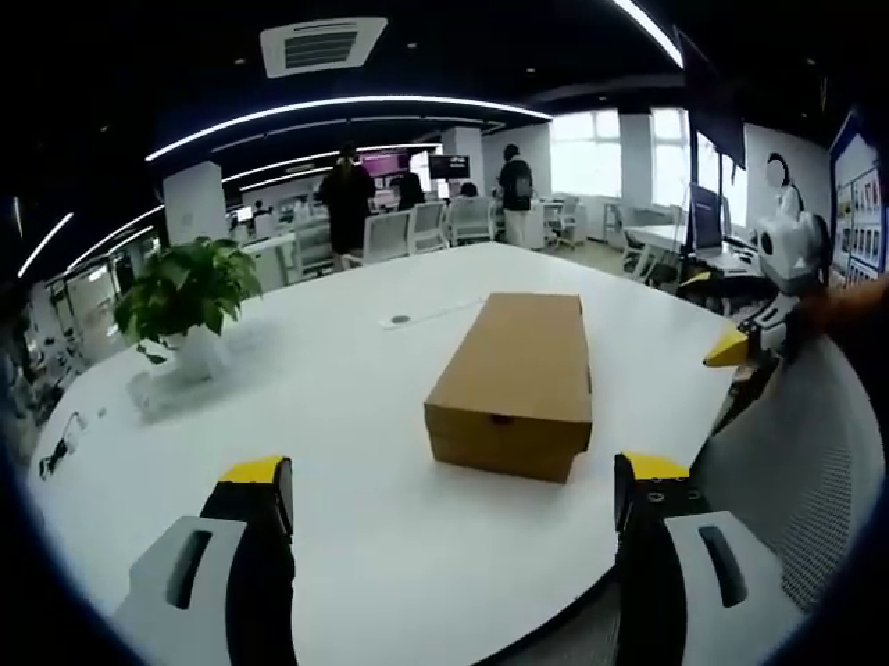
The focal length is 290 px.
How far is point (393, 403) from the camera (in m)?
0.406
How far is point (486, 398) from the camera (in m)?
0.265
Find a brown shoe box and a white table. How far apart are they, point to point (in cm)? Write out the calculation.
Brown shoe box: at (511, 383), depth ≈ 28.1 cm
White table: at (347, 416), depth ≈ 38.1 cm
Gap in the image plane ≈ 21.7 cm
Depth gap = 38.1 - 28.1 = 10.0 cm
Straight-line distance = √(gap in the image plane² + depth gap²) = √(21.7² + 10.0²) = 23.9 cm
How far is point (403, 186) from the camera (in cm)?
282.6
